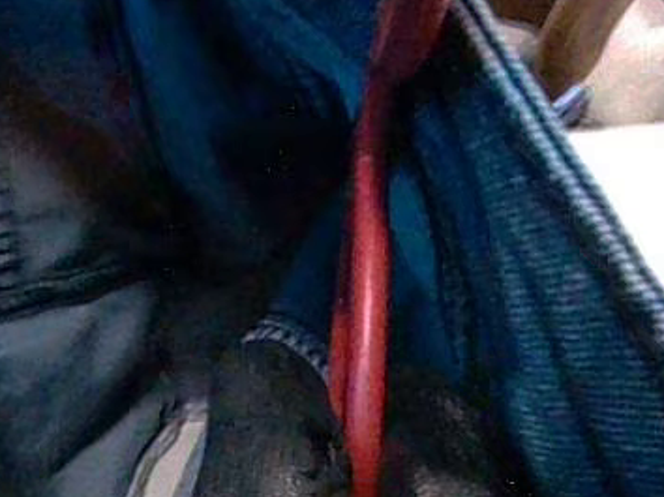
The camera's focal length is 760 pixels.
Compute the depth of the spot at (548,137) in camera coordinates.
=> 6 cm
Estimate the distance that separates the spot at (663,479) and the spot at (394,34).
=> 4 cm
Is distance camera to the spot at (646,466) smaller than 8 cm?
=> yep
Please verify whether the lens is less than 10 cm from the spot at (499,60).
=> yep
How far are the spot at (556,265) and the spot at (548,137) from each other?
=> 1 cm
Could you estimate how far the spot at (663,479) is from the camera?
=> 6 cm
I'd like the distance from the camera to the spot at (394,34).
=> 7 cm
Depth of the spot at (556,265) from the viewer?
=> 7 cm
